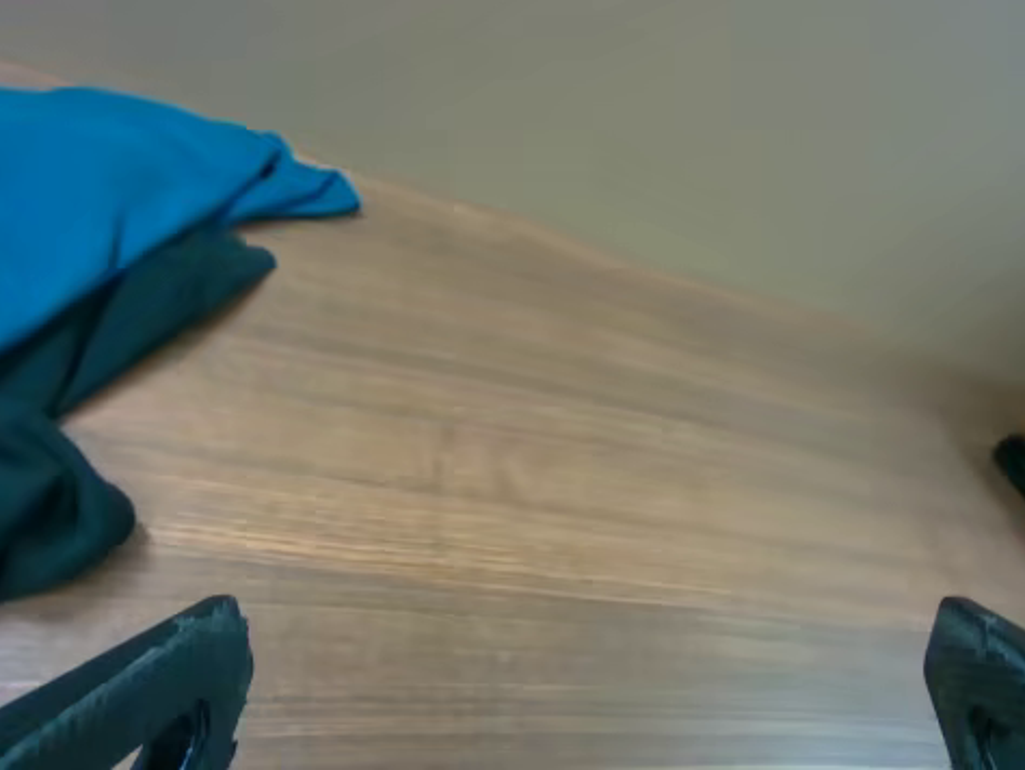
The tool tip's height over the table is 18.6 cm.
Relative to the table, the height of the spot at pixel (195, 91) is 1.9 cm.
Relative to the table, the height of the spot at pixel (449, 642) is 0.0 cm.
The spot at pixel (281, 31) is 8.4 cm above the table.
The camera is 26.3 cm above the table.
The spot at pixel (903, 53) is 25.5 cm above the table.
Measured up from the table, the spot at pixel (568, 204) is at 2.8 cm.
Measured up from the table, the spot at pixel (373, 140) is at 2.8 cm.
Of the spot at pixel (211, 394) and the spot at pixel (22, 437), the spot at pixel (211, 394) is lower.
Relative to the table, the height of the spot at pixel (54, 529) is 2.3 cm.
